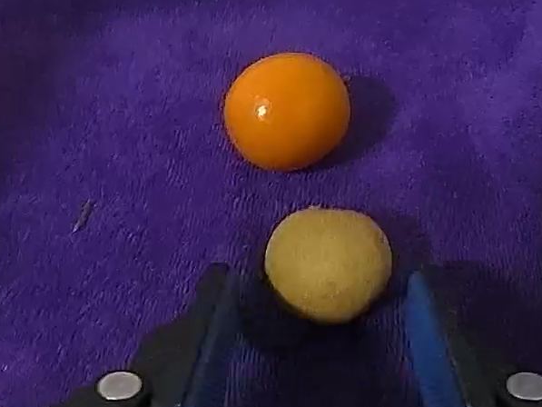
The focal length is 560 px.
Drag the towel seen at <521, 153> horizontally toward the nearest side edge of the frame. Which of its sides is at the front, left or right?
right
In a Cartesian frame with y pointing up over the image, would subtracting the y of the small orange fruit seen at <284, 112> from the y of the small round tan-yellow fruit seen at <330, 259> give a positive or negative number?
negative
